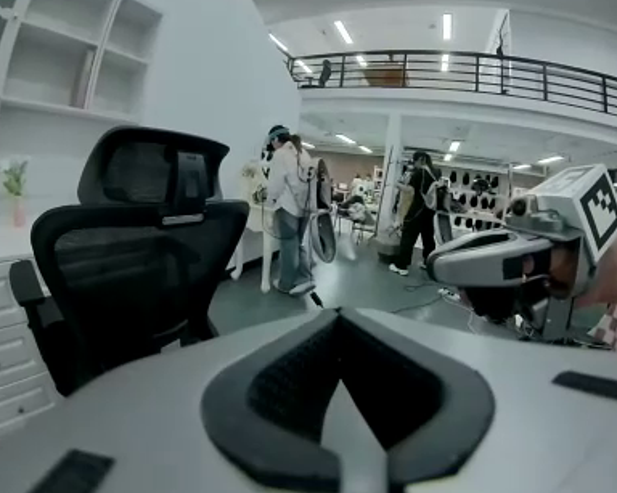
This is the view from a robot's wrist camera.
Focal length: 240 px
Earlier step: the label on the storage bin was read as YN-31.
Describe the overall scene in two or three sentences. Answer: This is a bright indoor workspace with white walls, ceiling lights and a railed upper level. A black mesh office chair stands on the left, and two people are standing further back in the room. Dark gripper parts fill the foreground, and a device carrying a black-and-white square marker is on the right.
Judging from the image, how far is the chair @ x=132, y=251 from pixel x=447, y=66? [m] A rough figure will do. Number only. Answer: 5.2
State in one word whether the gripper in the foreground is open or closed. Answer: Closed
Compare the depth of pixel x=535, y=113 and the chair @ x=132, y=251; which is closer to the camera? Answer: chair @ x=132, y=251
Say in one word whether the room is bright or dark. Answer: Bright
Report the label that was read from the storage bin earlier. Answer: The storage bin's label was read as YN-31.
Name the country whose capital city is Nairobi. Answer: Nairobi is the capital city of Kenya.
